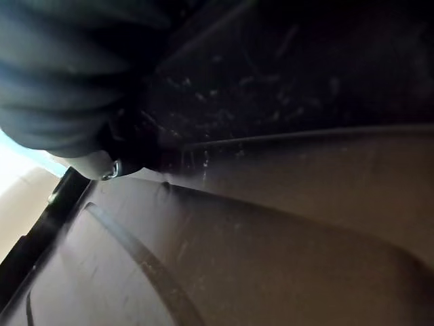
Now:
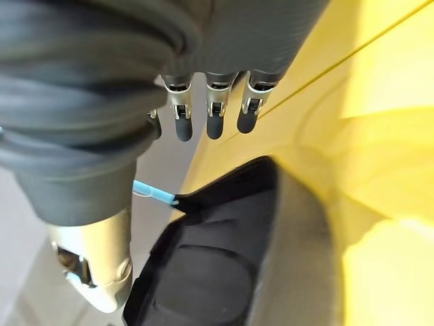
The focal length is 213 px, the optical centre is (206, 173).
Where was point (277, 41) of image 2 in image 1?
moved
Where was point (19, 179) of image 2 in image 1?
moved
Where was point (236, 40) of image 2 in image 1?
moved
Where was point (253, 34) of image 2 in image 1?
moved
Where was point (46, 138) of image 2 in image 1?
moved
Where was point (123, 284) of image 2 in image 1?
moved
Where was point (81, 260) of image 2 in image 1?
moved
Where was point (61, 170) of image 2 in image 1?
moved
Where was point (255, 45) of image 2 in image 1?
moved
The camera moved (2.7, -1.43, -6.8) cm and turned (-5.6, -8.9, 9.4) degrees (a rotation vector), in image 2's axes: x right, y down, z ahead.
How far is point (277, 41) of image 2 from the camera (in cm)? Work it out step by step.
Same point in image 1: it moved, so can't triangulate
Depth by eye: about 6.9 cm
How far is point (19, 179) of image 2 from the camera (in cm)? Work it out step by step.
Same point in image 1: it moved, so can't triangulate
Depth by eye: about 6.0 cm
